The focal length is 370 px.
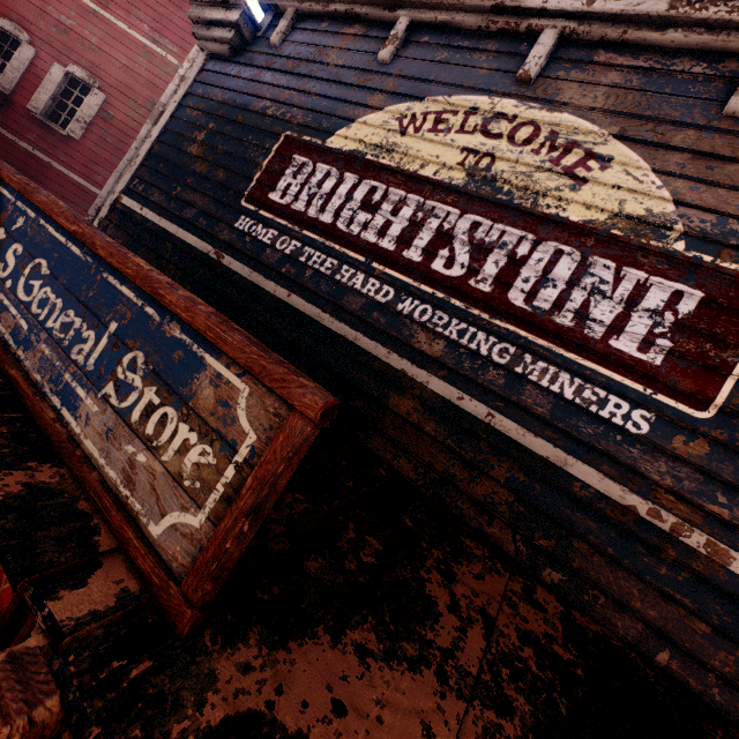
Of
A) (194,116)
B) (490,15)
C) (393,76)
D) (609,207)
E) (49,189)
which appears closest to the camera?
(609,207)

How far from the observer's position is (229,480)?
50.1 inches

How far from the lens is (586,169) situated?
3.09 metres

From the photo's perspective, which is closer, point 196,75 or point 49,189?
point 196,75

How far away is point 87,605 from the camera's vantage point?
1133 mm

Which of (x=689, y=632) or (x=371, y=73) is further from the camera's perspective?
(x=371, y=73)

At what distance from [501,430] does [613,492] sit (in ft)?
2.64

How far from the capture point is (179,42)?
977 centimetres

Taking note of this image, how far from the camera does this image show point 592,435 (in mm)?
2621

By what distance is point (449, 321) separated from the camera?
3223 mm

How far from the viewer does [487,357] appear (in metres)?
3.02

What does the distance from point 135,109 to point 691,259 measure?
41.4 ft

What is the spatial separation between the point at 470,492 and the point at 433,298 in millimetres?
1665

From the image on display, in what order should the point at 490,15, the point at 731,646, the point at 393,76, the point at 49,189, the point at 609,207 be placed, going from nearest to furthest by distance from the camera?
the point at 731,646
the point at 609,207
the point at 490,15
the point at 393,76
the point at 49,189

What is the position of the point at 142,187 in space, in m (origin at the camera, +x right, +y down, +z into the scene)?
(-3.36, -2.69, 5.46)

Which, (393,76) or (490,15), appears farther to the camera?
(393,76)

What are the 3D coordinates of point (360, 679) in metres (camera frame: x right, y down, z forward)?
(-0.03, 1.10, 1.31)

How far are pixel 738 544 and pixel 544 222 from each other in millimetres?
2576

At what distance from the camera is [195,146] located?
17.1 feet

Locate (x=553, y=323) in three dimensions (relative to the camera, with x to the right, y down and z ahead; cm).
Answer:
(144, -36, 289)

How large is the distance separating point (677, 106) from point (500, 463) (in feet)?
10.4

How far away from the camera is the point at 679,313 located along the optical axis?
2.60 meters

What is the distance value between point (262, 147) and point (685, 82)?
4.28 m
